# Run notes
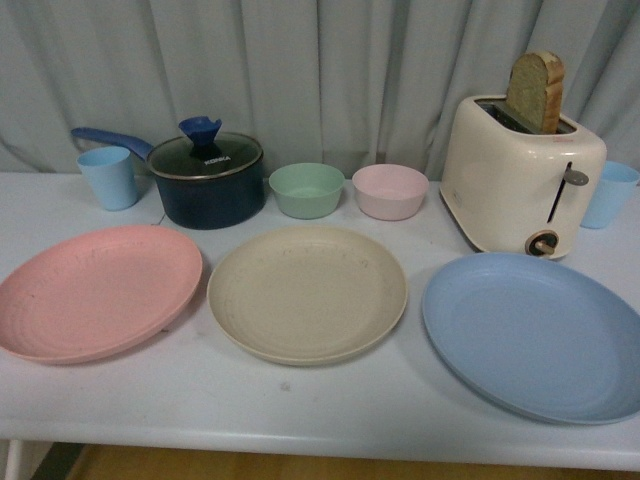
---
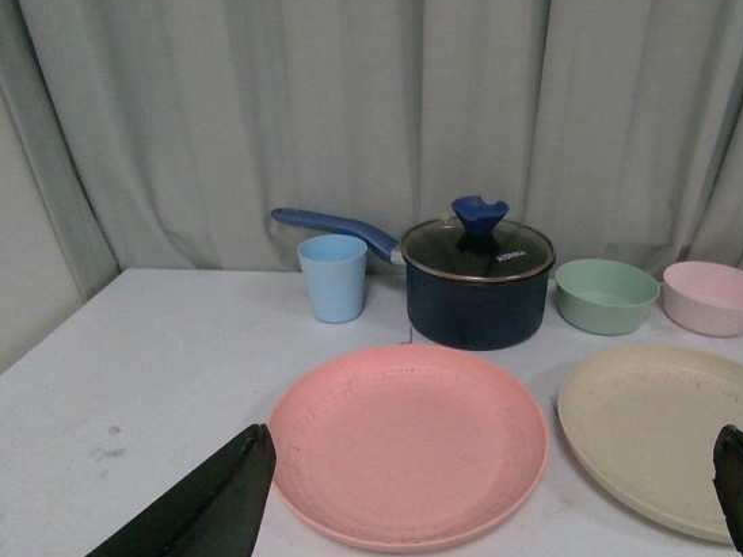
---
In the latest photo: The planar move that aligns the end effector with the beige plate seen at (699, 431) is 0.223 m to the right and 0.253 m down.
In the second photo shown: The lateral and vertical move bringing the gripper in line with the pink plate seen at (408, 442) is 0.029 m to the left and 0.251 m down.
